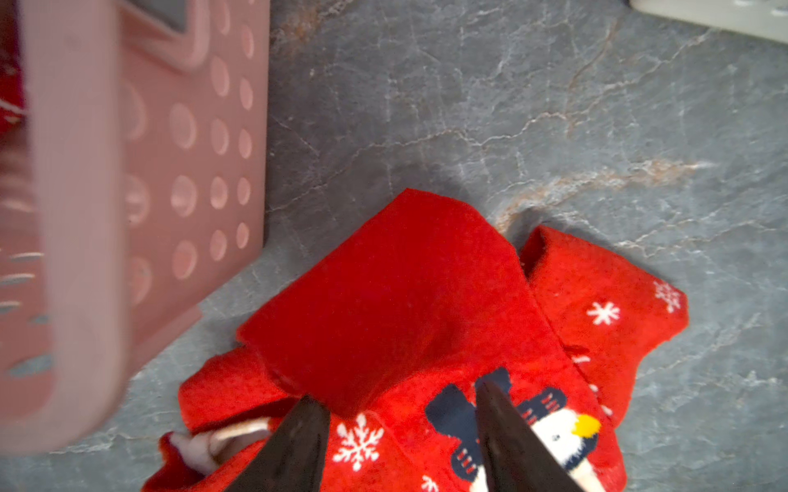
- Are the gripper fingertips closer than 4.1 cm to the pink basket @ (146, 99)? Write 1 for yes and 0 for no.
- 0
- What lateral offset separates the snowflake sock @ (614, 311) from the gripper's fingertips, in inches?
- From here, 4 in right.
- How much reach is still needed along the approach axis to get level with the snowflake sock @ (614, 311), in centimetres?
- Still 3 cm.
